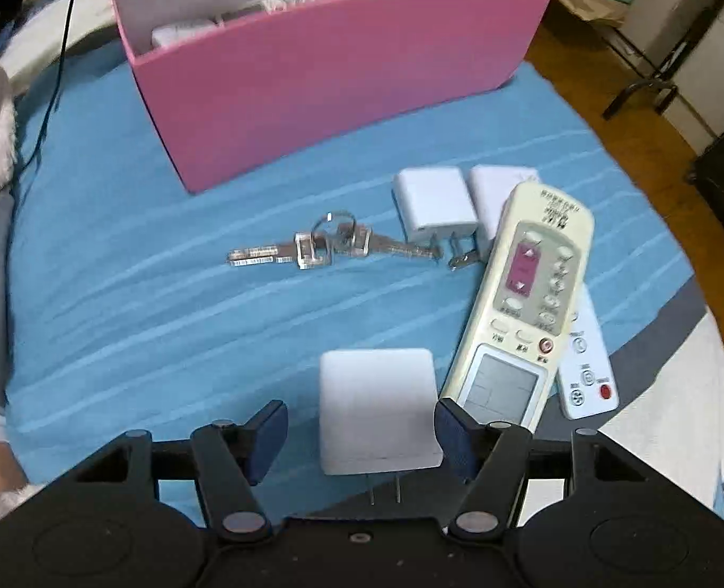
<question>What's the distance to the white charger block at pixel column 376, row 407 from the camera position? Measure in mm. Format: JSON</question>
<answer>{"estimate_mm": 173}</answer>
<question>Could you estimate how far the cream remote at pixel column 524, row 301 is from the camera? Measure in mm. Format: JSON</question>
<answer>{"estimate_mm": 196}</answer>
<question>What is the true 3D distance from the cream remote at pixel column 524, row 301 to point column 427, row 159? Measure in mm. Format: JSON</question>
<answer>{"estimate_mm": 130}</answer>
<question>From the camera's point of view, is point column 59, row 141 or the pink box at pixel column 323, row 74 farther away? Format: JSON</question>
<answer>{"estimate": "point column 59, row 141"}</answer>
